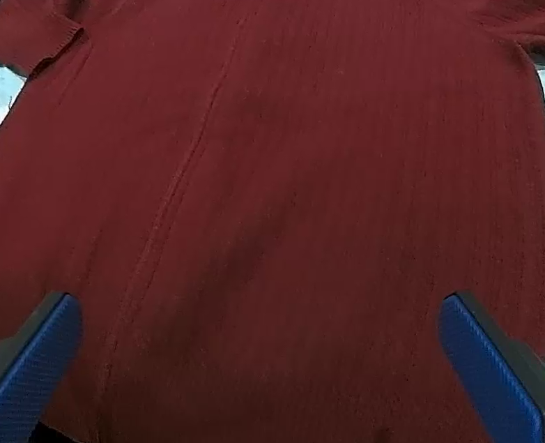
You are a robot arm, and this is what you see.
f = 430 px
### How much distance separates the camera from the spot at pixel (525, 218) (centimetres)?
Around 18.7cm.

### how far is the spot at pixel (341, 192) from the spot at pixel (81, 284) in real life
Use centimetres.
Around 17.1cm.

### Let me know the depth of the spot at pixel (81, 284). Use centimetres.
Around 25.3cm.

